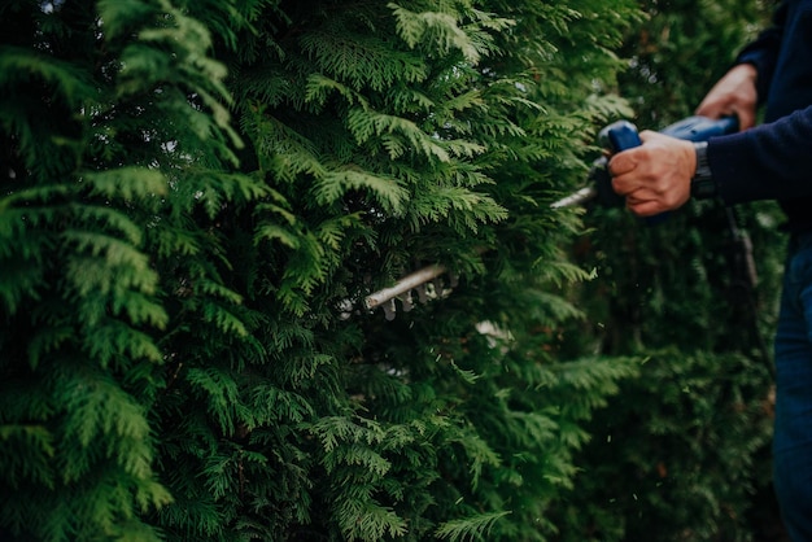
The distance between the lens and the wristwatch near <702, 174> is 73.5 centimeters.
